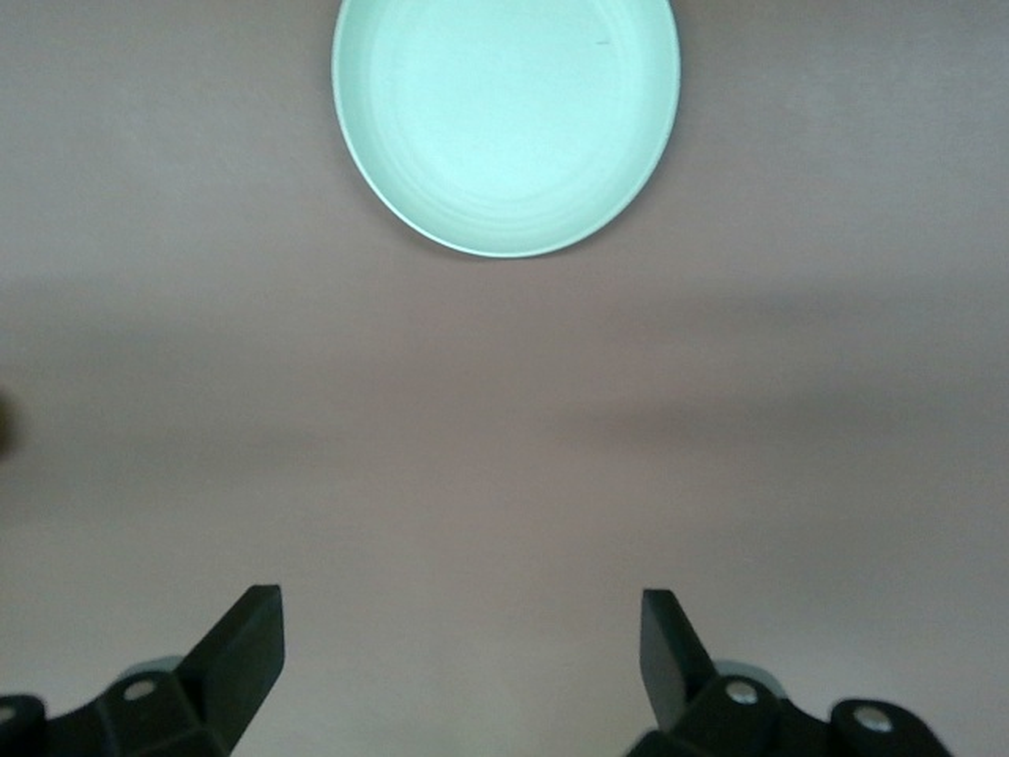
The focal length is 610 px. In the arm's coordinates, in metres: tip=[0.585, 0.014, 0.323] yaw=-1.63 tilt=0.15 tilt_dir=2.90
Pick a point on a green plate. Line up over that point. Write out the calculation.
Green plate: pixel (506, 125)
Spot straight below the gripper: (501, 351)
Offset right in the picture: about 0.006 m
Offset up in the picture: about 0.163 m
Picture right, in the arm's axes = (cos(yaw), sin(yaw)) = (cos(-1.63), sin(-1.63)) = (-0.059, -0.998)
Picture up, in the arm's axes = (-sin(yaw), cos(yaw)) = (0.998, -0.059)
Move = offset right * picture right + offset up * picture up = 0.006 * (-0.059, -0.998) + 0.163 * (0.998, -0.059) = (0.162, -0.016) m
Target = tip + move = (0.585, 0.014) + (0.162, -0.016) = (0.747, -0.002) m
Distance to move = sqrt(0.162^2 + (-0.016)^2) = 0.163 m
Lined up to begin with (within 0.02 m)? 0.163 >= 0.02, so no
